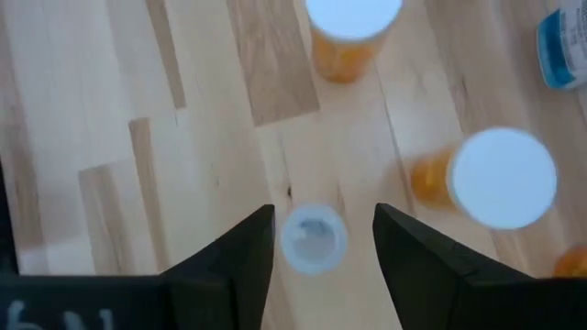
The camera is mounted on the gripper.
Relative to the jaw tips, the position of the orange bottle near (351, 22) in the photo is higher.
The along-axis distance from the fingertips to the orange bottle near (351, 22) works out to 0.05 metres.
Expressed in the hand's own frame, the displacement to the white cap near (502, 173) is 0.08 metres right, 0.01 metres up and 0.03 metres forward.
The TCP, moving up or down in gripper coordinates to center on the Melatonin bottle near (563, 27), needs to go 0.07 metres up.
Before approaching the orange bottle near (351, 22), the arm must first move 0.01 metres right and 0.07 metres up.
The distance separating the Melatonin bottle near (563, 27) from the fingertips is 0.19 metres.
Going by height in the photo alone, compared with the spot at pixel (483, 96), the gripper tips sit lower.
